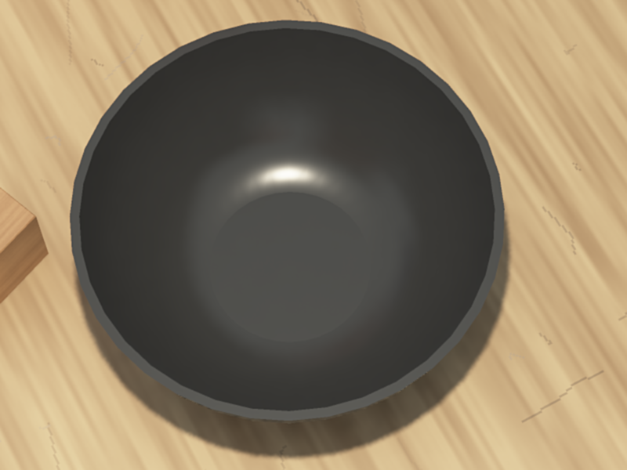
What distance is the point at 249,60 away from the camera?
69.3 centimetres

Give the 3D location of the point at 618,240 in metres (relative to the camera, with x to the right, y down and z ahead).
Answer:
(0.101, 0.002, 0.707)

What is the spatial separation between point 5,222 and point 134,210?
0.139ft

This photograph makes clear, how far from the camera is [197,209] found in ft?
2.317

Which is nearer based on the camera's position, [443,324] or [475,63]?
[443,324]

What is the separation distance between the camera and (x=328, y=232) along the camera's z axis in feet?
2.311

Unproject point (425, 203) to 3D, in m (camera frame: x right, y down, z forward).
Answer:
(0.037, -0.010, 0.695)

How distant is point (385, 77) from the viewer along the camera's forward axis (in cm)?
68.9

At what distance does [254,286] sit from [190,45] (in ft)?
0.267

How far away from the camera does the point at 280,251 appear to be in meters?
0.702

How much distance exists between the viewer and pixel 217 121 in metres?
0.703

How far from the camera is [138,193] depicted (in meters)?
0.692

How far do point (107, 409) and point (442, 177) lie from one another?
0.131m

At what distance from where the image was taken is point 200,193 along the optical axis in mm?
706

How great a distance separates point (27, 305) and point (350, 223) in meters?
0.110

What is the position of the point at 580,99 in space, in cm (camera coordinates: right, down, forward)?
(9.1, -4.6, 72.6)

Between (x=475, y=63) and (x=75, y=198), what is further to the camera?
(x=475, y=63)

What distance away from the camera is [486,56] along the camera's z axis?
73.3 cm

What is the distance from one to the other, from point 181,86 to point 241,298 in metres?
0.072

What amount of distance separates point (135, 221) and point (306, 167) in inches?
2.44
